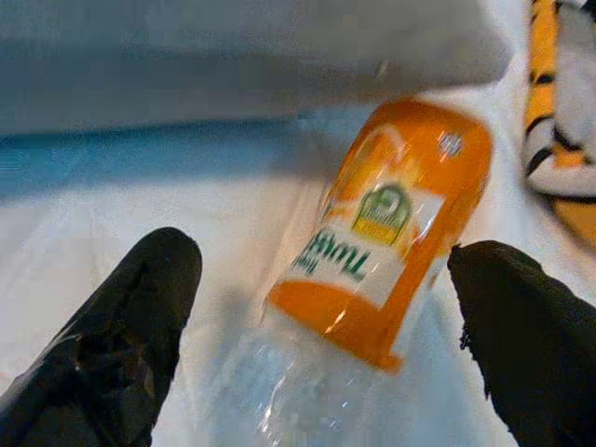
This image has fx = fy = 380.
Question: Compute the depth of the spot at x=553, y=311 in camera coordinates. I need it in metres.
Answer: It's 0.067m away.

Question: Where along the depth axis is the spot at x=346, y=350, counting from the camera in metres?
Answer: It's about 0.118m away.

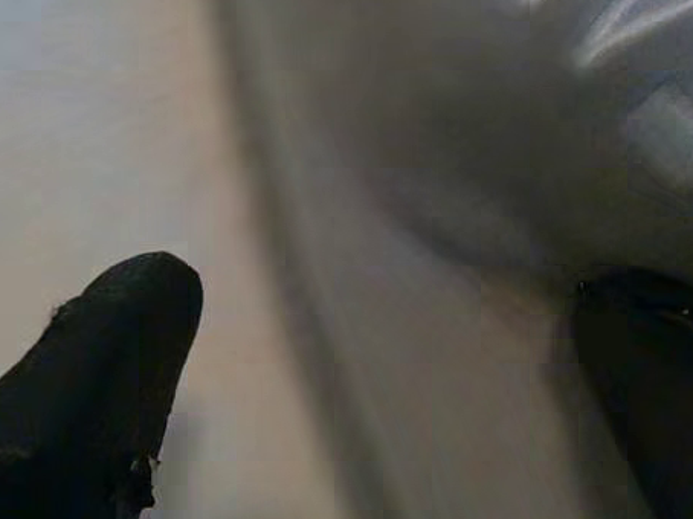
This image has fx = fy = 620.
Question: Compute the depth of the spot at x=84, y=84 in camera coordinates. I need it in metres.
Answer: It's 0.256m away.

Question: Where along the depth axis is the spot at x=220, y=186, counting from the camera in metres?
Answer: It's about 0.238m away.

